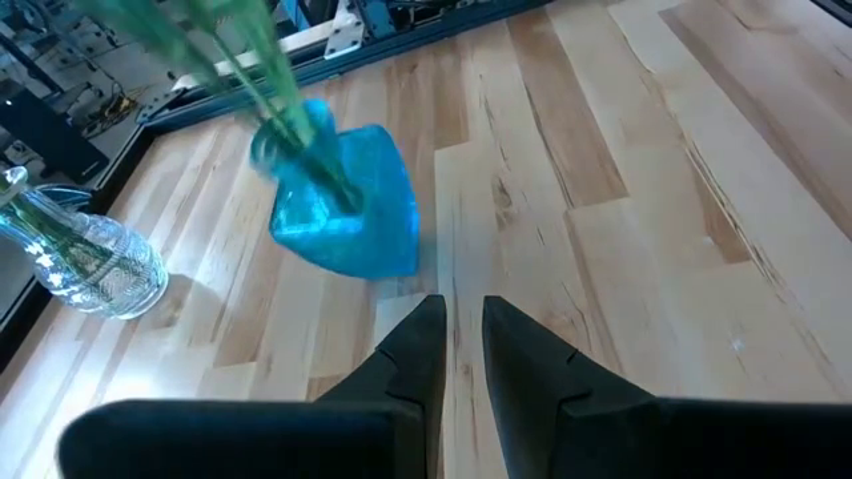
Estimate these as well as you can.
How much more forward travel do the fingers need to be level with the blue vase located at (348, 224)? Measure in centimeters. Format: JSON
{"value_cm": 11.8}
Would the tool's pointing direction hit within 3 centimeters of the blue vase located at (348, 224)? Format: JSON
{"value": false}
